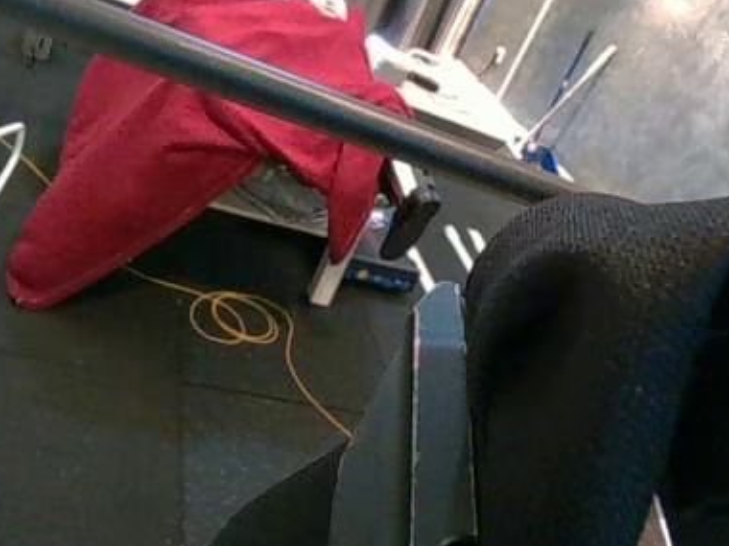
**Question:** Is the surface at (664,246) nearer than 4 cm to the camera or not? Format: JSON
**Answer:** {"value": false}

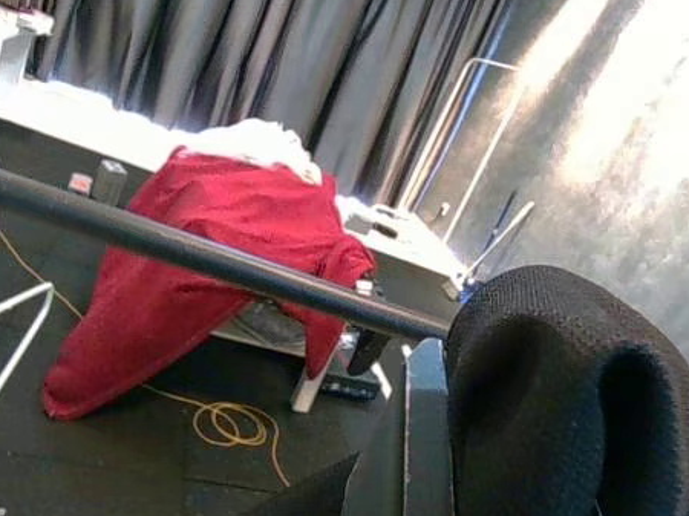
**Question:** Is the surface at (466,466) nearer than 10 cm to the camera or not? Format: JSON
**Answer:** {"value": true}

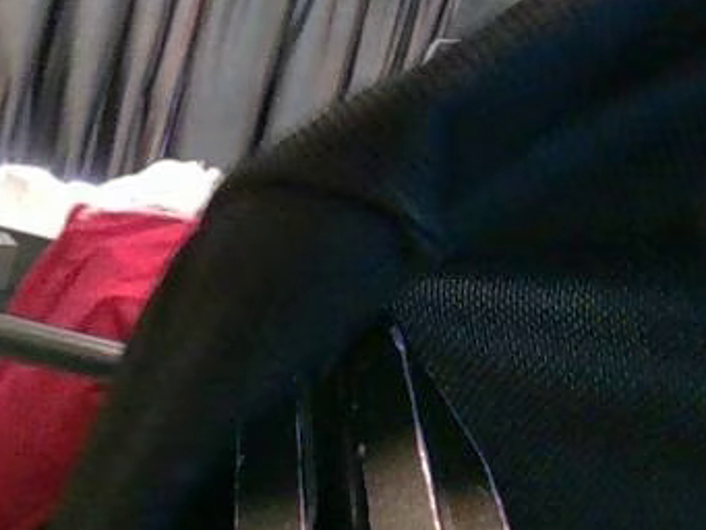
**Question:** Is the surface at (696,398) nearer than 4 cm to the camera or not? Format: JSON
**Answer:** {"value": false}

